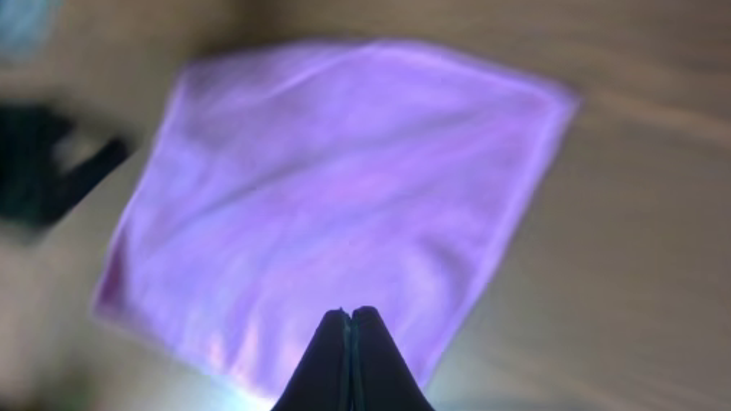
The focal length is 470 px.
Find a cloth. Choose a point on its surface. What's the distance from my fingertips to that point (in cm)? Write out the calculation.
Where the fingertips would meet: at (343, 342), depth: about 9.5 cm
Cloth: at (351, 159), depth: about 35.1 cm
Ahead = object depth - fingertip depth = 35.1 - 9.5 = 25.6 cm
Right of the fingertips: about 0.5 cm
Down from the fingertips: about -4.3 cm
Straight-line distance = sqrt(ahead^2 + right^2 + down^2) = sqrt(25.6^2 + 0.5^2 + (-4.3)^2) = 26.0 cm
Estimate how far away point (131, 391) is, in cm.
40.9
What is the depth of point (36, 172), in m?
0.214
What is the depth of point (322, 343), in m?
0.076
